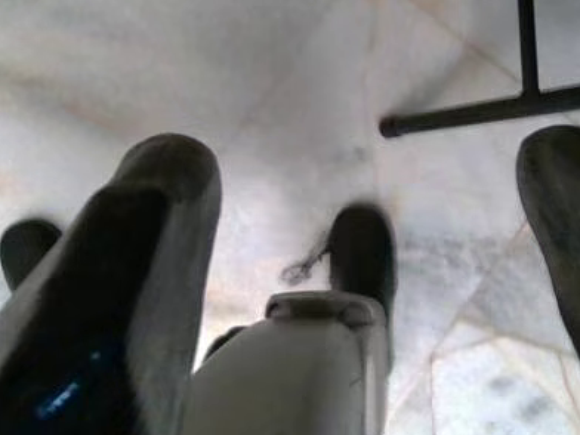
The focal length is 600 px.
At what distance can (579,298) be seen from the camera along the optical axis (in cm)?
7.7

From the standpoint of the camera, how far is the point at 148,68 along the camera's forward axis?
64.3 centimetres

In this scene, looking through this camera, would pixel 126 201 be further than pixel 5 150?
No

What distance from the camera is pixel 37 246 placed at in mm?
625

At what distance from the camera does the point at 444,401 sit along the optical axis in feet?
2.13

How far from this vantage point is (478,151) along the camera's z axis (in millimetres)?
629

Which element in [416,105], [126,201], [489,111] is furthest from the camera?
[416,105]

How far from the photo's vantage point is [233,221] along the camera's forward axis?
0.65 metres

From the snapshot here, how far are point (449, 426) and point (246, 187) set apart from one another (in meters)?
0.34

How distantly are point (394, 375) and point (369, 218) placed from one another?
0.17 metres

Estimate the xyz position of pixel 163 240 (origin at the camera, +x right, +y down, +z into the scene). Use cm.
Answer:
(-1.5, 0.3, 7.2)

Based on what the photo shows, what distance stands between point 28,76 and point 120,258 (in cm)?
65.5

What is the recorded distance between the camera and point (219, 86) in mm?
643

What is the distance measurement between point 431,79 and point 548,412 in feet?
1.27

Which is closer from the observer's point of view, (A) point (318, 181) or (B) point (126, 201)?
(B) point (126, 201)

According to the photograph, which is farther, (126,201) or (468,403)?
(468,403)

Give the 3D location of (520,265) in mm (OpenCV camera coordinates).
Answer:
(252, 52, 636)

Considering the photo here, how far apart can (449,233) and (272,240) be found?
191mm

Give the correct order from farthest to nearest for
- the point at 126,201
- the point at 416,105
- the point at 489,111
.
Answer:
the point at 416,105, the point at 489,111, the point at 126,201

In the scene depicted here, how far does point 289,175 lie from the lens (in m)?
0.64

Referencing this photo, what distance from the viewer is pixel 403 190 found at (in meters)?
0.64

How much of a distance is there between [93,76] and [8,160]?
12.6 cm

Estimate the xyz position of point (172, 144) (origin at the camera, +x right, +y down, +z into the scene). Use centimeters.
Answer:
(-1.8, -1.1, 9.4)
